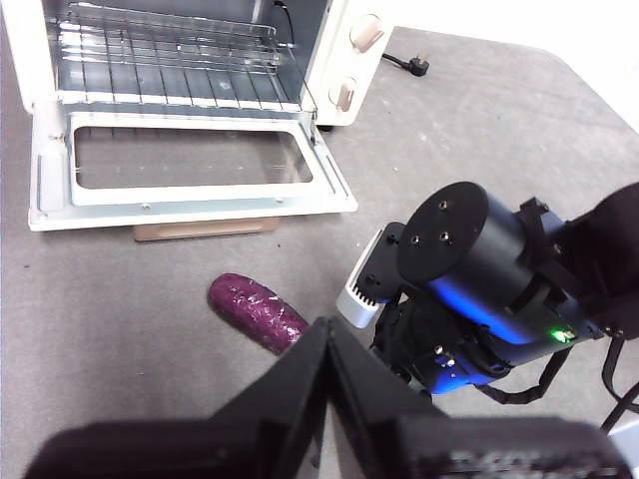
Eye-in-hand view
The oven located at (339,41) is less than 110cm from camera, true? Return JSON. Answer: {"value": true}
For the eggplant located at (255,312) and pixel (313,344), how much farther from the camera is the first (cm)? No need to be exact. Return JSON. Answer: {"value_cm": 27}
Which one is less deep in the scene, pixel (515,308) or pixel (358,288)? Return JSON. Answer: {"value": "pixel (515,308)"}
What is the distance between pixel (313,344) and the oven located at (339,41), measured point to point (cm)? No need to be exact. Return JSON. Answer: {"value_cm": 44}
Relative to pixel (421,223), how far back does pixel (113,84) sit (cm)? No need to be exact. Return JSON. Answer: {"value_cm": 20}
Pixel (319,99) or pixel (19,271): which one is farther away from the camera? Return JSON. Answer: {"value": "pixel (319,99)"}
